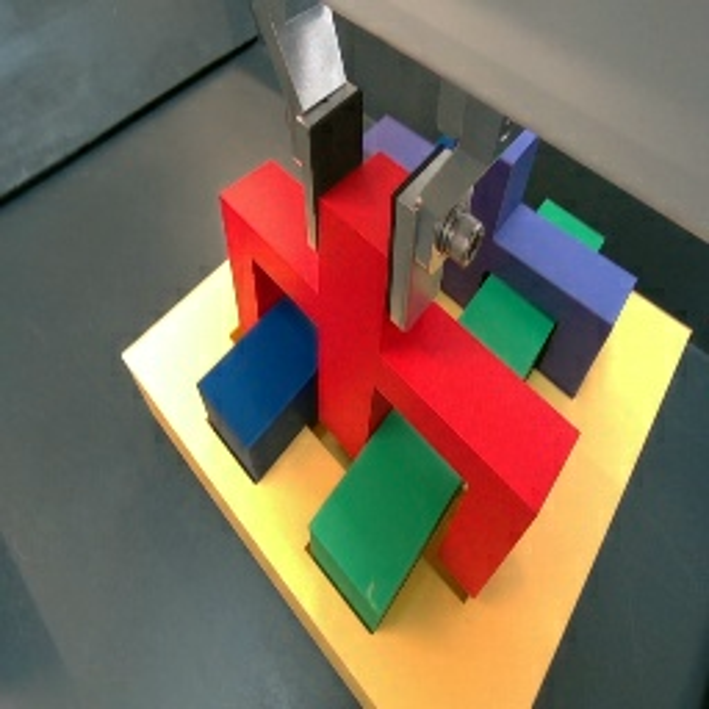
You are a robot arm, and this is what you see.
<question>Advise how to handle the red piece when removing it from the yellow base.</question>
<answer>Grip its raised middle part firmly and lift it straight up so it doesn't catch on the neighbouring blocks.</answer>
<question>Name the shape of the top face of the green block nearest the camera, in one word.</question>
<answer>Rectangle</answer>
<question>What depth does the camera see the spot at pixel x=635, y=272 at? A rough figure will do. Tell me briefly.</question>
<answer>I'd say 320 mm.</answer>
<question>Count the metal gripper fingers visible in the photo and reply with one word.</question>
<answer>Two</answer>
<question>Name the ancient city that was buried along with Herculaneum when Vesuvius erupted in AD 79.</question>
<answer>Pompeii</answer>
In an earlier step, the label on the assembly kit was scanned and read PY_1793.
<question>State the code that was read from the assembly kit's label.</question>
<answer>The label on the assembly kit read PY_1793.</answer>
